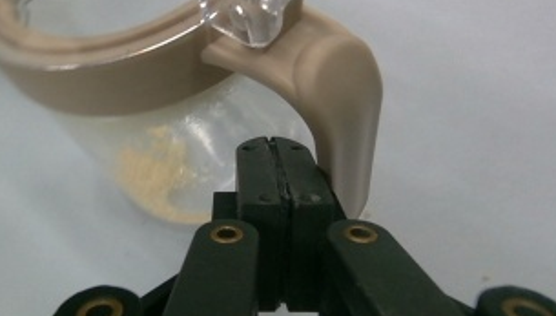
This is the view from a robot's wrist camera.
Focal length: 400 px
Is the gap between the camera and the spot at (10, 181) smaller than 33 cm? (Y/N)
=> Y.
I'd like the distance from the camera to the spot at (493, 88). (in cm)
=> Maybe 16.8 cm.
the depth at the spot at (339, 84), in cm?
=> Its depth is about 8.8 cm.
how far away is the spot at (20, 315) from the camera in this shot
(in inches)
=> It's roughly 5.5 in from the lens.
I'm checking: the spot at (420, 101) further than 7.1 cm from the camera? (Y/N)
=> Y.
